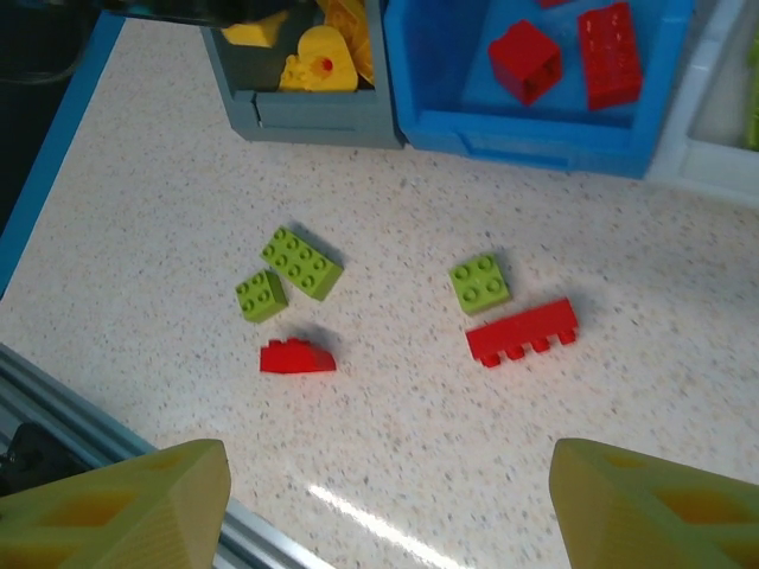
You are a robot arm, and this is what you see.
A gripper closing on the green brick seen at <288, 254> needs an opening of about 3.0 cm.
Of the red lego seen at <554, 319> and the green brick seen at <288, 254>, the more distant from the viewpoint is the green brick.
